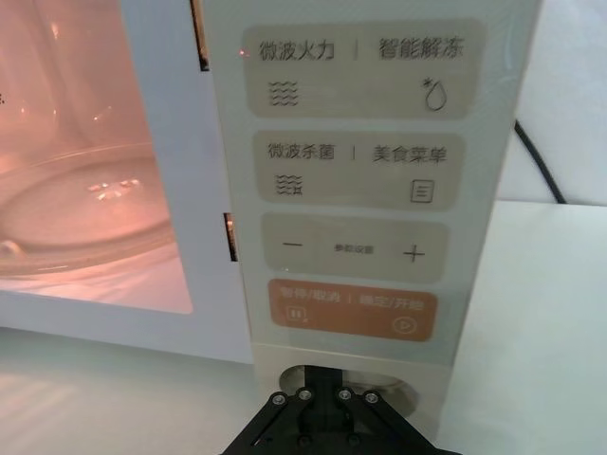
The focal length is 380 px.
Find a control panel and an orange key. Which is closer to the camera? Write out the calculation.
Control panel: pixel (351, 189), depth ≈ 11.0 cm
Orange key: pixel (351, 314), depth ≈ 13.5 cm
Comparison: 11.0 < 13.5
Closer to the camera: control panel
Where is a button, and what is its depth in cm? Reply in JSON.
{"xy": [394, 391], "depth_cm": 16.2}
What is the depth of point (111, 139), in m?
0.45
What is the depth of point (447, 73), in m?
0.09
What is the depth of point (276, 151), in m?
0.11
